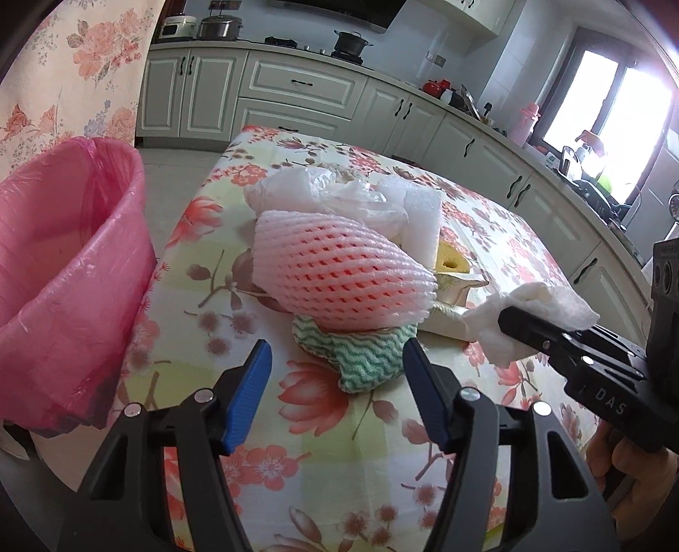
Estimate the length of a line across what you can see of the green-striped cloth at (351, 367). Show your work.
True span ≈ 3.7 cm
Opposite edges: (349, 393), (354, 332)
Span in pixels = √((354 - 349)² + (393 - 332)²) = 61 px
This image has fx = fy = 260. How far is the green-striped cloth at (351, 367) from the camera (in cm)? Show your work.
Depth = focal length × true span / span in pixels = 260 × 3.7 / 61 = 15.8 cm
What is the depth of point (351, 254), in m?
0.146
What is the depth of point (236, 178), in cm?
28.2
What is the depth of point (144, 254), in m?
0.156
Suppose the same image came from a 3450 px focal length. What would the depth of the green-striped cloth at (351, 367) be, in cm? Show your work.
Depth = focal length × true span / span in pixels = 3450 × 3.7 / 61 = 209.3 cm
